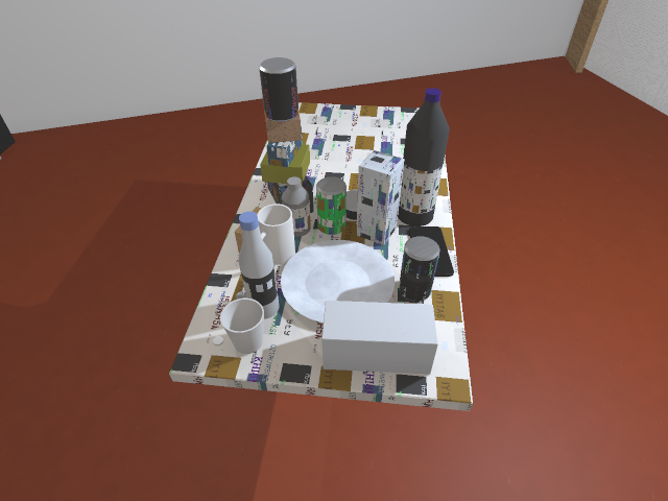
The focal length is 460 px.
So how far away from us is pixel (x=6, y=252) in this picture? 1941 millimetres
Which lies at the greater depth: pixel (x=333, y=132) or the cup near (x=243, y=319)? Pixel (x=333, y=132)
Give the depth of the can near (x=331, y=205) relative to the camera. 997 millimetres
Camera-to-pixel (x=418, y=285) range? 880 millimetres
Please tell me the depth of the bottle near (x=423, y=161) as seen from the camera. 959 millimetres
